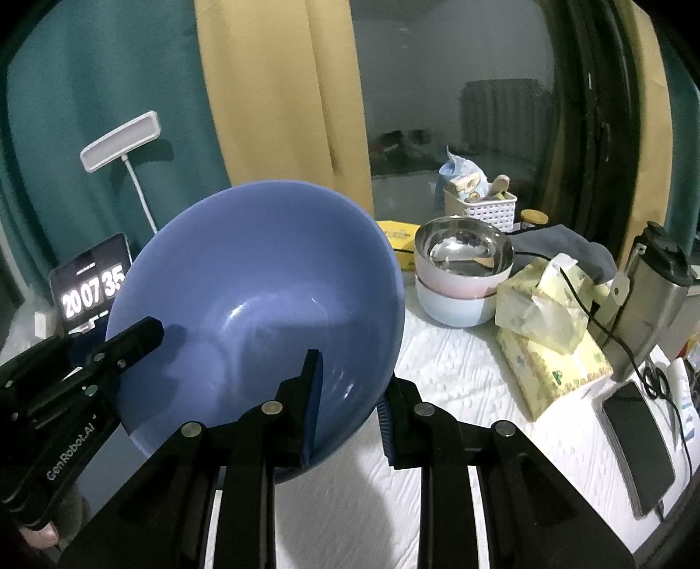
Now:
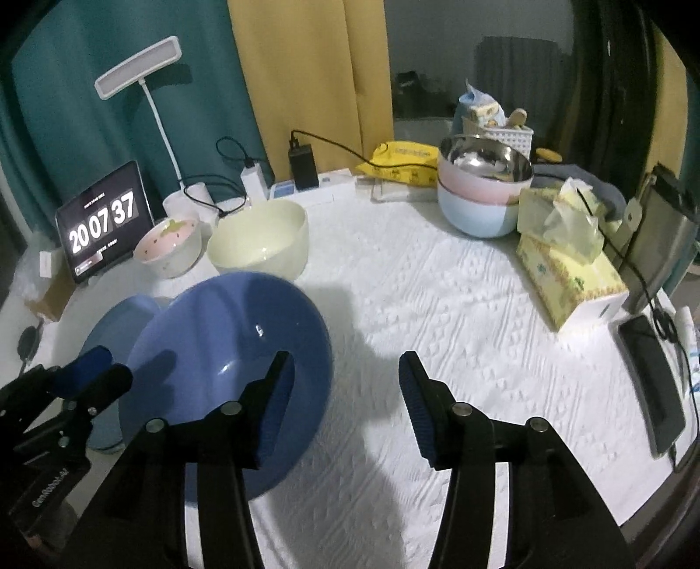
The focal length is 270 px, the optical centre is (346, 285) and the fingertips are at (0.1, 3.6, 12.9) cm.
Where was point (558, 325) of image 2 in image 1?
[535, 416]
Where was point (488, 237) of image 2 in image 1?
[468, 326]
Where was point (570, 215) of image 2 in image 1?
[549, 308]
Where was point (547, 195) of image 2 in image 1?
[525, 289]
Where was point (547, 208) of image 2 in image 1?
[525, 302]
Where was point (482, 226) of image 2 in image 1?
[460, 319]
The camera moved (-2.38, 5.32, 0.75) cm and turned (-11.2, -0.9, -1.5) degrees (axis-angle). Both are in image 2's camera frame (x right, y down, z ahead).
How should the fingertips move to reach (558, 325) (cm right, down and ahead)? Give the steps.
Same point in image 1: (535, 416)
Lens distortion: too large to triangulate
Depth by eye ≈ 19.8 cm
Right of the camera ≈ 20.3 cm
Down from the camera ≈ 3.8 cm
Offset = (right, down, depth) - fingertips = (20.3, 3.8, 19.8) - (0.1, 3.6, 12.9) = (20.2, 0.2, 6.9) cm
Would closing now pinch that exact spot? no
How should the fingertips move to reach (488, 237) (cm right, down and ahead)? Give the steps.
Same point in image 1: (468, 326)
Lens distortion: too large to triangulate
Depth by eye ≈ 28.6 cm
Right of the camera ≈ 17.0 cm
Down from the camera ≈ -5.8 cm
Offset = (right, down, depth) - fingertips = (17.0, -5.8, 28.6) - (0.1, 3.6, 12.9) = (16.9, -9.4, 15.7) cm
Would closing now pinch that exact spot? no
